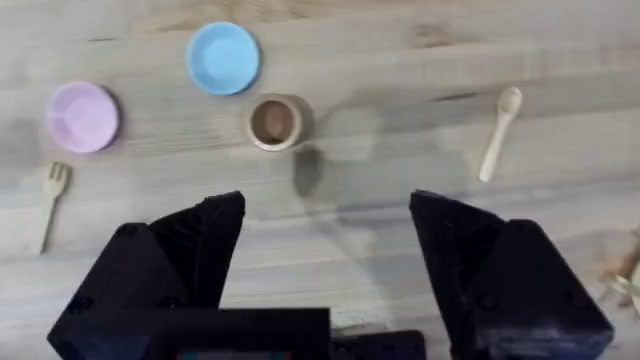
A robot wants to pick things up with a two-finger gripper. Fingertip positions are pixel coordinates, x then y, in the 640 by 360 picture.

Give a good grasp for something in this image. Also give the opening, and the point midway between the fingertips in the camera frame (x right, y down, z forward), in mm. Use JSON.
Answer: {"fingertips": [[271, 160], [285, 87]], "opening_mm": 79, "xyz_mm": [-50, -54, 393]}

